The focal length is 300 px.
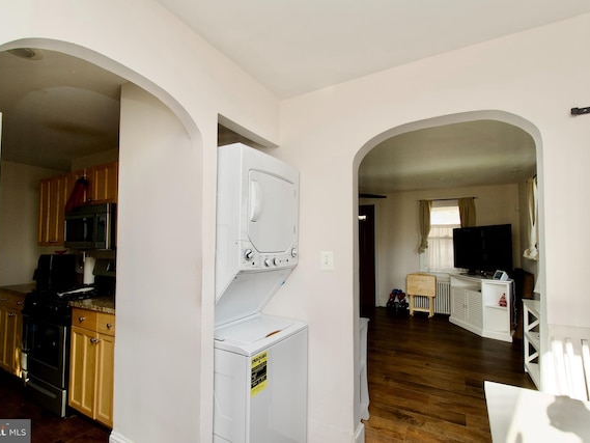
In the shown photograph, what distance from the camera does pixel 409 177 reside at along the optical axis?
496 centimetres

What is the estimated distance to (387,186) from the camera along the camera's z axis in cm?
571

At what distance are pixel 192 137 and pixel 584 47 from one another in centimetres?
197

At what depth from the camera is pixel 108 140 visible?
2.91m

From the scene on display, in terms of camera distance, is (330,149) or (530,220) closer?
(330,149)

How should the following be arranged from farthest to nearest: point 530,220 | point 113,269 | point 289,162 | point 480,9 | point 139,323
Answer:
point 530,220 → point 113,269 → point 289,162 → point 139,323 → point 480,9

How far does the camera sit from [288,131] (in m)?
2.22

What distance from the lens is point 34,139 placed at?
113 inches

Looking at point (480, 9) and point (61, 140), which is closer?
point (480, 9)

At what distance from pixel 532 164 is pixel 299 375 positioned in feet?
13.8

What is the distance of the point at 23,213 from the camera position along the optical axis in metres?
3.58

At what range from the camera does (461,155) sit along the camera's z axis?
3693mm

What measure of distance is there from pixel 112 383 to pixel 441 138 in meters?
3.62

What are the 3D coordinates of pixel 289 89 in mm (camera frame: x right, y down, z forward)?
(-39, -940, 2107)

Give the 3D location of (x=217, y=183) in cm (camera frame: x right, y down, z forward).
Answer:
(-45, -22, 168)

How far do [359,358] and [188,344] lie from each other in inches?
47.8

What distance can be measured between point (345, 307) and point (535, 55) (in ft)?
5.58

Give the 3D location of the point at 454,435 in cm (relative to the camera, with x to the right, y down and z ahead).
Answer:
(116, 155, 216)

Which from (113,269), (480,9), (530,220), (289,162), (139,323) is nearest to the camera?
(480,9)

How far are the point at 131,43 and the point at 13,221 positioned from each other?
3577mm

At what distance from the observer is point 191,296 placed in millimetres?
1580

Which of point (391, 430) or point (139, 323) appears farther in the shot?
point (391, 430)

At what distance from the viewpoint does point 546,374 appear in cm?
143
